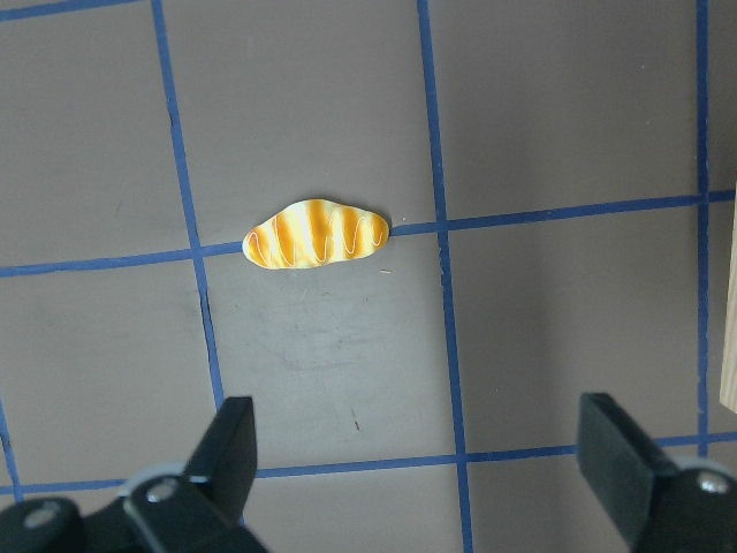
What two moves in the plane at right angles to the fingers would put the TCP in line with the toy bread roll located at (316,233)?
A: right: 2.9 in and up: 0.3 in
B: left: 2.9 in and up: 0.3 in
B
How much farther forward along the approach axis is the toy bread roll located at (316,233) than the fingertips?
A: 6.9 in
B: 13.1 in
B
